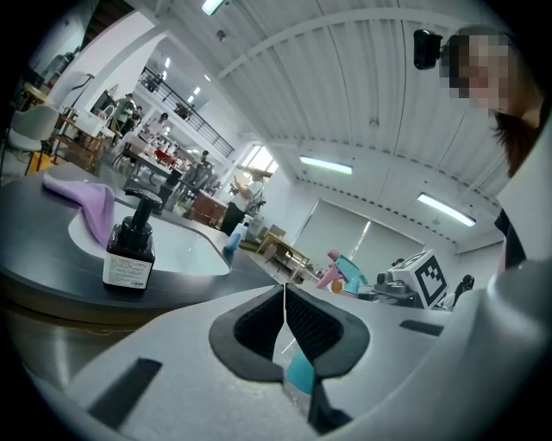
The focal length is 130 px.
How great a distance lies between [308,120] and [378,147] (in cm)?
130.7

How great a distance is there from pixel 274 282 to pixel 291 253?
3.04 metres

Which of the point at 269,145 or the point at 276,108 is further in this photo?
the point at 269,145

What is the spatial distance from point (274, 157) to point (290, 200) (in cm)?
158.0

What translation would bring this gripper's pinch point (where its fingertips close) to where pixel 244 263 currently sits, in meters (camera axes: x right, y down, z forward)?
(-0.152, 0.124, 0.403)

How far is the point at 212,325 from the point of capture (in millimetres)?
63

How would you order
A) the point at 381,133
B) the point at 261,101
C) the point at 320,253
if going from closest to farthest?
the point at 381,133, the point at 261,101, the point at 320,253

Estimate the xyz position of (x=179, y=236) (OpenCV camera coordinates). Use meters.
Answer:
(-0.366, 0.060, 0.409)

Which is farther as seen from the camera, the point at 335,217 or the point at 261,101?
the point at 335,217

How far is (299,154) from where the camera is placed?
125.79 inches

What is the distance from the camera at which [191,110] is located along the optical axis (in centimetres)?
430.2

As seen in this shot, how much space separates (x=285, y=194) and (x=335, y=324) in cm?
472.3

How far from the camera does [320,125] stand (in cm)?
198.4

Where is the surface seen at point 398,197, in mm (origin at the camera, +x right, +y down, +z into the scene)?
(2692, -511, 2321)

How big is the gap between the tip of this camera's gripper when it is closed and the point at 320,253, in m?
3.91

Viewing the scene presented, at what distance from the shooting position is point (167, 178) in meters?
0.38

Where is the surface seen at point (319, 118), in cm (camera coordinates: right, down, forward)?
(68.2, -174.6, 184.7)

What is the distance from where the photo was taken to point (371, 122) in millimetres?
1366

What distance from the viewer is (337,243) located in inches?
141.45

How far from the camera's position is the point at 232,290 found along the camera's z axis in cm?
29.4

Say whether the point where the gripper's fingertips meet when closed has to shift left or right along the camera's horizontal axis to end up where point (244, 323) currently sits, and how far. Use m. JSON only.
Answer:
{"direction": "left", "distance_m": 0.029}

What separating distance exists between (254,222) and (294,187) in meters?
1.89

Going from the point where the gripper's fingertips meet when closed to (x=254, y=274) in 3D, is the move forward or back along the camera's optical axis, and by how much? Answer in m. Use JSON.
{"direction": "forward", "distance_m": 0.352}

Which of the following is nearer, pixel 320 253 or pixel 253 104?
pixel 253 104

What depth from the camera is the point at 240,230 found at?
0.54 meters

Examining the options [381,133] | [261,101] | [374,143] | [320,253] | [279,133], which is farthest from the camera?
[320,253]

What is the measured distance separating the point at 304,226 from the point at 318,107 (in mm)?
3214
